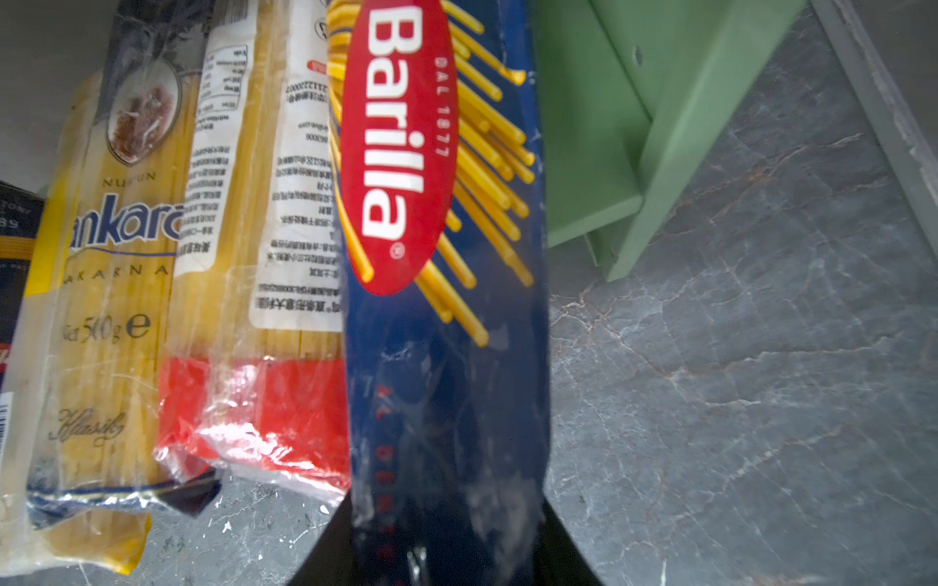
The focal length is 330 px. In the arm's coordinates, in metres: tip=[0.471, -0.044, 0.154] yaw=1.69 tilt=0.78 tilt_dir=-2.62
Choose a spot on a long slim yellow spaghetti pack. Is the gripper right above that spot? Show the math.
Long slim yellow spaghetti pack: at (95, 470)
Where the gripper would land: (445, 480)
Error right in the picture: about -0.139 m
Error up in the picture: about -0.007 m (measured parallel to the ground, though from here the point appears above the landing spot)
Picture right, in the arm's axes = (cos(yaw), sin(yaw)) = (cos(1.69), sin(1.69)) = (-0.119, 0.993)
Picture up, in the arm's axes = (-sin(yaw), cos(yaw)) = (-0.993, -0.119)
Move = error right * picture right + error up * picture up = -0.139 * (-0.119, 0.993) + (-0.007) * (-0.993, -0.119) = (0.023, -0.137) m
Target = tip + move = (0.471, -0.044) + (0.023, -0.137) = (0.494, -0.181) m
Distance to move = sqrt(0.023^2 + (-0.137)^2) = 0.139 m
Lined up (within 0.02 m)? 0.139 >= 0.02, so no
